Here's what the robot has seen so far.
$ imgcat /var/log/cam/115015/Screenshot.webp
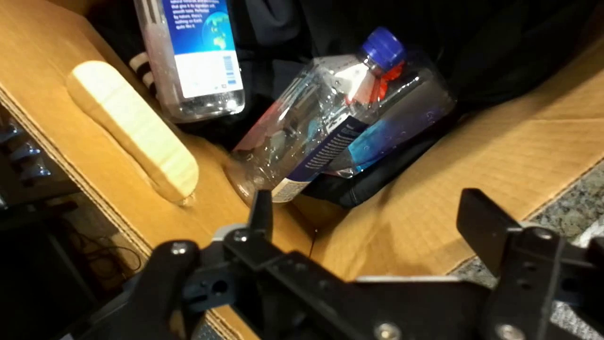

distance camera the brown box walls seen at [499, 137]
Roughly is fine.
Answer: 0.26 m.
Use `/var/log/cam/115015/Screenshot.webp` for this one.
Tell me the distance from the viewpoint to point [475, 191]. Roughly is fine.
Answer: Estimated at 0.15 m.
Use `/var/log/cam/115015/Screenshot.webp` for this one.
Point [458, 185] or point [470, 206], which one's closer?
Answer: Point [470, 206] is the nearer one.
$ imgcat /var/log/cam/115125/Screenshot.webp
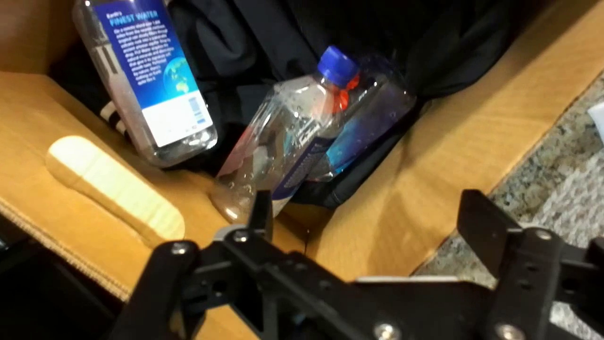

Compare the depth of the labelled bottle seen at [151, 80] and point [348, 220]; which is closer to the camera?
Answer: The labelled bottle seen at [151, 80], by the look of it.
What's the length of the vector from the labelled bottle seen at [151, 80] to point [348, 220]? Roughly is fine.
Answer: Roughly 0.23 m in a straight line.
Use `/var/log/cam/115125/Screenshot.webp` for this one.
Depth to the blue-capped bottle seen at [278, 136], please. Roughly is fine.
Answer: Its depth is about 0.31 m.
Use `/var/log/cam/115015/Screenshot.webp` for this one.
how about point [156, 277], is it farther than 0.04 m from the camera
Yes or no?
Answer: yes
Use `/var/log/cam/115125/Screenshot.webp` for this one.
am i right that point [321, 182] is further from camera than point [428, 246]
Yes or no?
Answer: yes
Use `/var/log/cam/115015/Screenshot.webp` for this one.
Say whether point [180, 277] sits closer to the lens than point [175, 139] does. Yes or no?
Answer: yes
